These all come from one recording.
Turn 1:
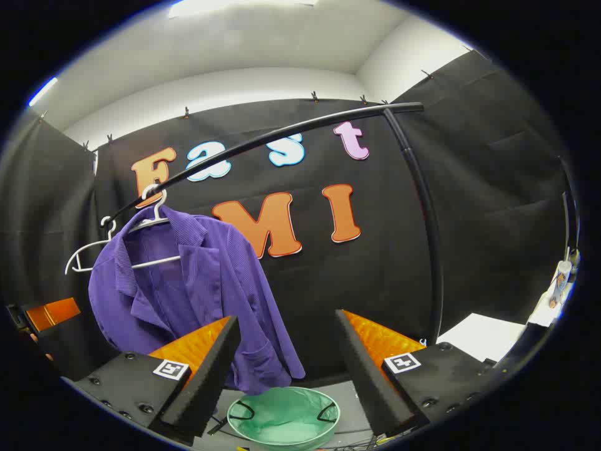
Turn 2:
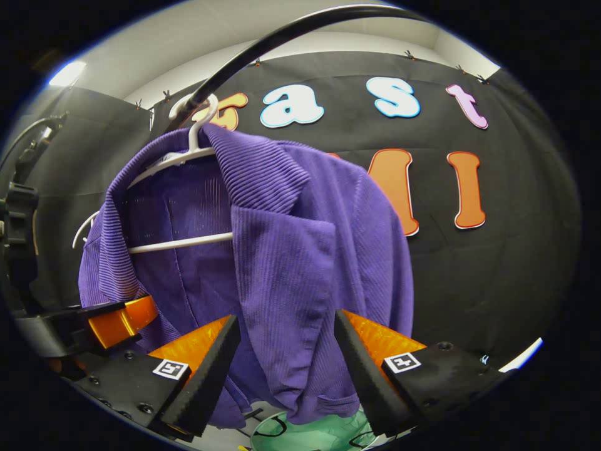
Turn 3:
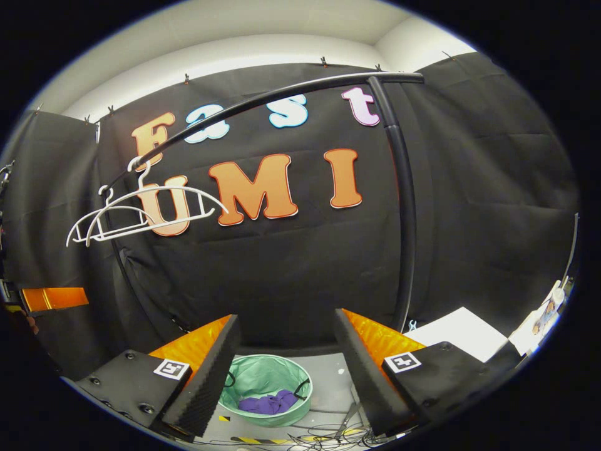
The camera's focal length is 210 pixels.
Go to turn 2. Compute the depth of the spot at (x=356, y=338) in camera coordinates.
0.098 m from the camera.
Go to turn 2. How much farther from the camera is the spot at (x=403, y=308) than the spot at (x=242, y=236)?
The spot at (x=403, y=308) is 0.039 m farther back.
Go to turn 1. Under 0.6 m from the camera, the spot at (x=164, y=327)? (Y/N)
Y.
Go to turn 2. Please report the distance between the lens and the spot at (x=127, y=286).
The camera is 0.139 m from the spot at (x=127, y=286).
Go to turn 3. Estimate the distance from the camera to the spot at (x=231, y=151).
Around 0.829 m.
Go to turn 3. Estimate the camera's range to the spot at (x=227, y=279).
Maybe 0.977 m.
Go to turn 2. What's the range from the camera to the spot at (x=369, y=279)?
I'd estimate 0.197 m.
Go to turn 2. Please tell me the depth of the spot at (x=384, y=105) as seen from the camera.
The depth is 0.583 m.
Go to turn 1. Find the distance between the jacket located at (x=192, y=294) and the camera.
I'd say 0.371 m.
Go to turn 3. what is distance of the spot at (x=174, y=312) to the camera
Around 1.018 m.
